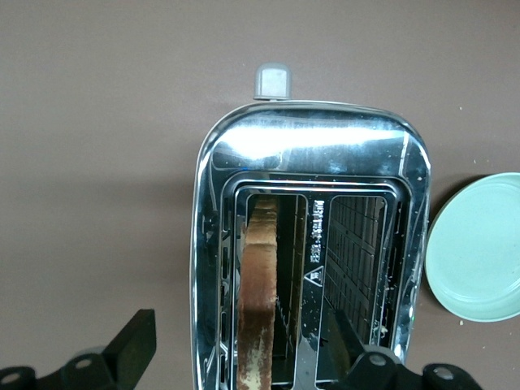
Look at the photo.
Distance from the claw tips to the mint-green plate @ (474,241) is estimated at 0.380 m.
